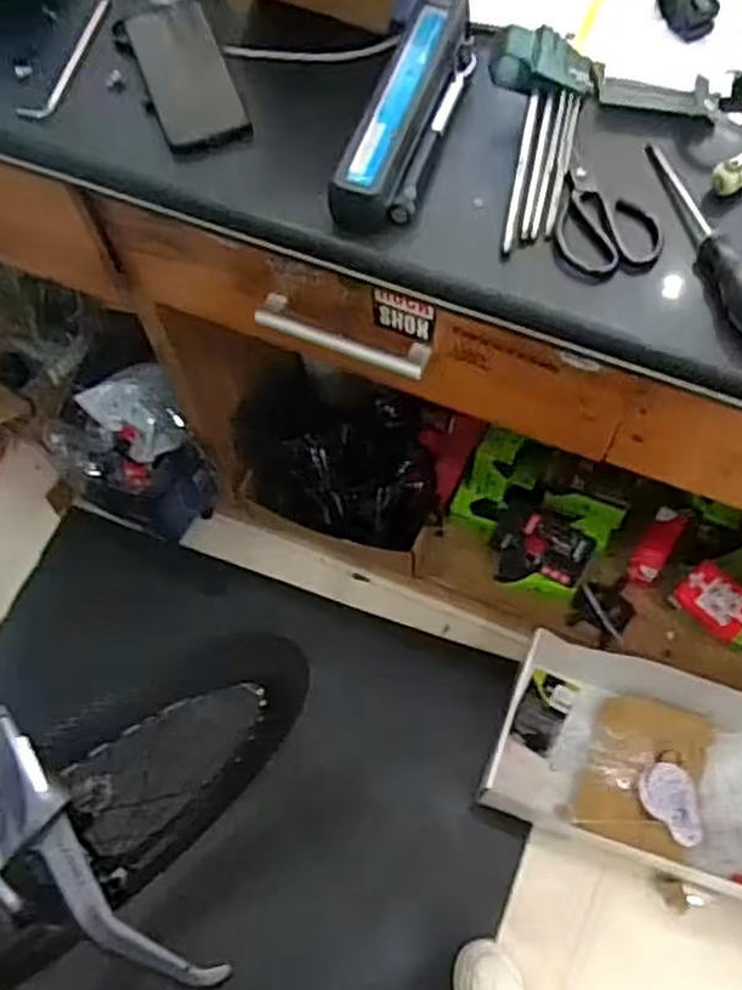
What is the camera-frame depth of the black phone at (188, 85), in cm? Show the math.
Edges: (158, 7), (214, 147)
Real size across the view ≈ 14.1 cm
Apparent size = √((214 − 158)² + (147 − 7)²) = 151 px
Focal length ≈ 830 px
Distance = focal length × real size / apparent size = 830 × 14.1 / 151 = 77.5 cm
